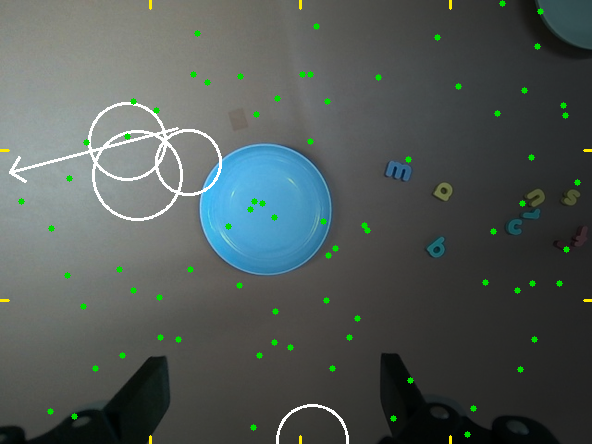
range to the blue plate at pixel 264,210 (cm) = 56
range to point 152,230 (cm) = 57
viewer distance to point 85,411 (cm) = 11
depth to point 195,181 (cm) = 56
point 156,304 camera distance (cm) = 59
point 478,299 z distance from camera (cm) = 58
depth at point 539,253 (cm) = 57
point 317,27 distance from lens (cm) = 52
